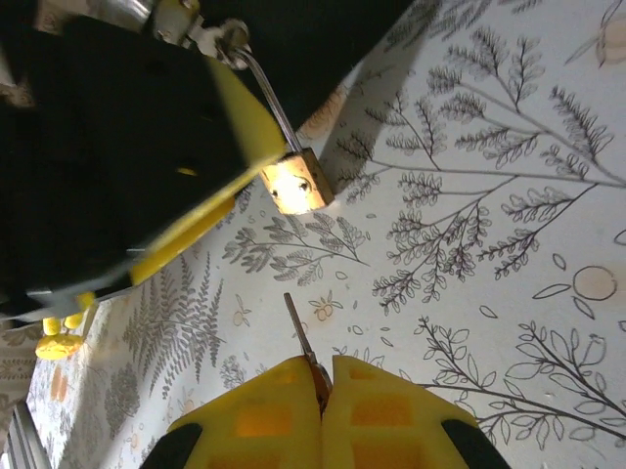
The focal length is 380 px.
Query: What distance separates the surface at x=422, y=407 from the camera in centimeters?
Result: 6.7
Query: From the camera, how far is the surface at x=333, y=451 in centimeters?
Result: 5.7
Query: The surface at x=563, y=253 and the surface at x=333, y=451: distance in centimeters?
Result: 8.3
